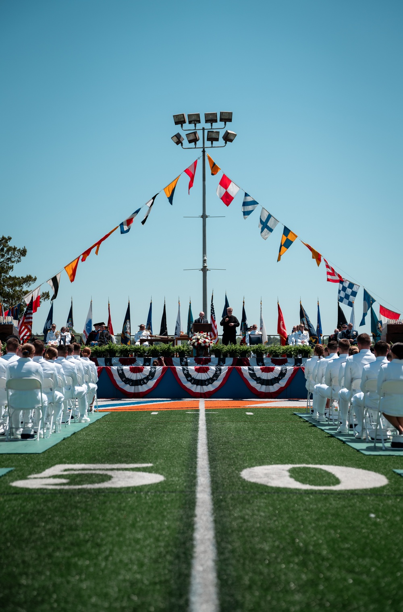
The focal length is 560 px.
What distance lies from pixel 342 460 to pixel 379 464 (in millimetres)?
479

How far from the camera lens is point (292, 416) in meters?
12.7

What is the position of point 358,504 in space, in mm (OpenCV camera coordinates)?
(1359, 1718, 4840)

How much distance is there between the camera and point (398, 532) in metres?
4.05

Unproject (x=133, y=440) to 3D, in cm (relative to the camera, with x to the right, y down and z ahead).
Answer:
(-106, 210, 873)

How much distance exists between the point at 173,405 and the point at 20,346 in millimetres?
7114

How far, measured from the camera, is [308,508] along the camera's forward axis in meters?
4.70

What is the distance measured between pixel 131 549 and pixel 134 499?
1.32 m

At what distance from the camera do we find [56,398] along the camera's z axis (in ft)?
31.4

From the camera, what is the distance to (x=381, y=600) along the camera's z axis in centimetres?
292

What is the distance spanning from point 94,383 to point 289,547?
34.3ft

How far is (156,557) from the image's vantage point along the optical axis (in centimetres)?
350

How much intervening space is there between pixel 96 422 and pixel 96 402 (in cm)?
249

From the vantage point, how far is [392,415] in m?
7.77

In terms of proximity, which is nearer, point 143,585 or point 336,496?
point 143,585

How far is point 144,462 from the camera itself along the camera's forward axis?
22.4 feet

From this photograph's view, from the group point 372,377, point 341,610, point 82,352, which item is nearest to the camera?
point 341,610

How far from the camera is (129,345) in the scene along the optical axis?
19.0m

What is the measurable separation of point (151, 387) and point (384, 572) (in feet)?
49.0

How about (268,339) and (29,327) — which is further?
(268,339)

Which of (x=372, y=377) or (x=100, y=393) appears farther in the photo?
(x=100, y=393)

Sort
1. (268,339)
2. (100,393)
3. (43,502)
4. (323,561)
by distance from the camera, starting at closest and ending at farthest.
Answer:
(323,561) → (43,502) → (100,393) → (268,339)

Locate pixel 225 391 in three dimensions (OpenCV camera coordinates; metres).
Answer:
(0.77, 2.75, 17.97)
